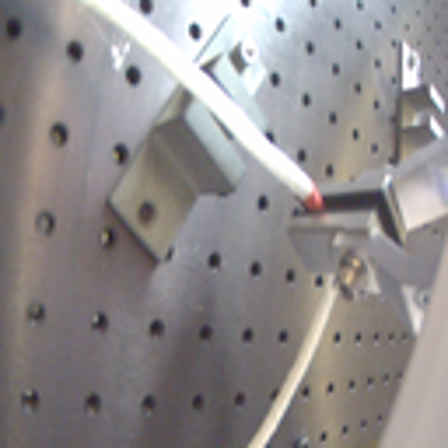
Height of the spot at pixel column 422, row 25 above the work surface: 0mm
